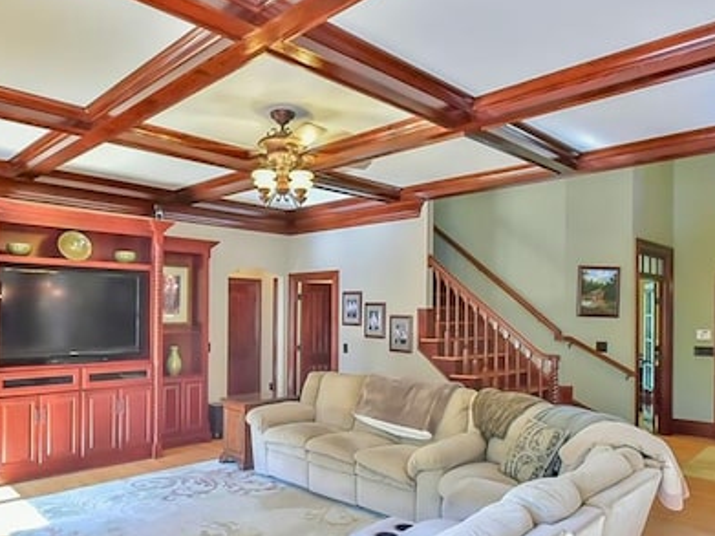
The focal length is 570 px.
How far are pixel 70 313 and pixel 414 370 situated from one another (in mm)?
3625

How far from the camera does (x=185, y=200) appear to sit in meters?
6.34

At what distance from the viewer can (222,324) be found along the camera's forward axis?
23.1ft

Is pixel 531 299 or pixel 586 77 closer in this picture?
pixel 586 77

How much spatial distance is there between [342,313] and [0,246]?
150 inches

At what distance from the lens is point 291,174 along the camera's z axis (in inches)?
150

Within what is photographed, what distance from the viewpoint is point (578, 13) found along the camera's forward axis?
2.57 metres

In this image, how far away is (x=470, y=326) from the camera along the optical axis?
648 centimetres

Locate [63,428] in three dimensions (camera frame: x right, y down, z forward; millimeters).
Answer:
(-2759, 1506, 5084)

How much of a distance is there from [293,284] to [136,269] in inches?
95.2

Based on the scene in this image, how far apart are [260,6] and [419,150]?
2461 millimetres

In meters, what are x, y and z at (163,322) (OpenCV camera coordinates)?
(-2.19, 0.62, 6.26)

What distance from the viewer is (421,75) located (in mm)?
3178

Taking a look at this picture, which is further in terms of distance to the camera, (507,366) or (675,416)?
(675,416)

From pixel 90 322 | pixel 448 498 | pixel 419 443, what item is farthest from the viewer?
pixel 90 322

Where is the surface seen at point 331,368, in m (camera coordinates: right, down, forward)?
(-0.35, 1.34, 7.45)

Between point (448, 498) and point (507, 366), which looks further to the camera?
point (507, 366)

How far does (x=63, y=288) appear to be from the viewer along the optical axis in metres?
5.35

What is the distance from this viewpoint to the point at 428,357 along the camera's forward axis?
20.2ft

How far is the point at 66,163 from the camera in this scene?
4.96 m

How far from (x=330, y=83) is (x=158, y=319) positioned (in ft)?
11.8

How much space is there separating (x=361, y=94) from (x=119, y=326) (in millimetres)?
3745

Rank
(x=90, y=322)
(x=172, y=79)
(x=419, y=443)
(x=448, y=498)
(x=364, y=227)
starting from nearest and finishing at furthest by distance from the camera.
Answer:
(x=172, y=79) < (x=448, y=498) < (x=419, y=443) < (x=90, y=322) < (x=364, y=227)
